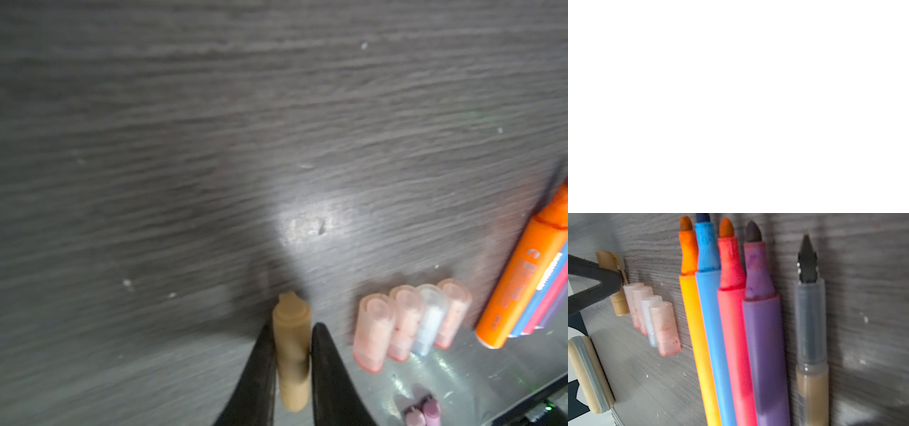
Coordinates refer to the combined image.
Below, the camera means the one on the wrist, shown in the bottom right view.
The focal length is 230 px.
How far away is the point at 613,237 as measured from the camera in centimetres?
23.9

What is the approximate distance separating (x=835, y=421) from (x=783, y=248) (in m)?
0.066

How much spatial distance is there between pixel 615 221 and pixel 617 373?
30.8 cm

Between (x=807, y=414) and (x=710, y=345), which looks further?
(x=710, y=345)

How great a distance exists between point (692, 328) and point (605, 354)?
17.58 inches

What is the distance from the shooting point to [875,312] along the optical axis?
0.204 ft

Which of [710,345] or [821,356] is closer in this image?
[821,356]

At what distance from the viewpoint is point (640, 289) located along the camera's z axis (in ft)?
0.641

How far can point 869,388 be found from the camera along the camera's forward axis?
7.0cm

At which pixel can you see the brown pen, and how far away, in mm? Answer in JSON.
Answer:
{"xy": [811, 396], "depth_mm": 78}

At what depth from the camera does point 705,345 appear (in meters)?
0.130

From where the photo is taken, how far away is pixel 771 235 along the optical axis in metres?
0.087

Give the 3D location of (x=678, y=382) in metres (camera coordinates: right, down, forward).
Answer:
(-0.051, 0.053, 0.220)

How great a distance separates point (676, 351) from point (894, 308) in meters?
0.158

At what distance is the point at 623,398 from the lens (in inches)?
19.83

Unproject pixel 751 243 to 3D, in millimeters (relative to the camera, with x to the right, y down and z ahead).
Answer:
(5, -25, 83)

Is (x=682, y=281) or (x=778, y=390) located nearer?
(x=778, y=390)

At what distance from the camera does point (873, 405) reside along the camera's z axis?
0.071 metres
